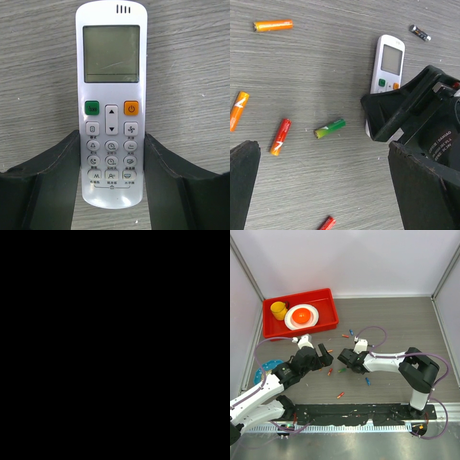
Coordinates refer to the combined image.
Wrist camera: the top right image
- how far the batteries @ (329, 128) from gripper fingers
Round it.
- roughly 0.14 m
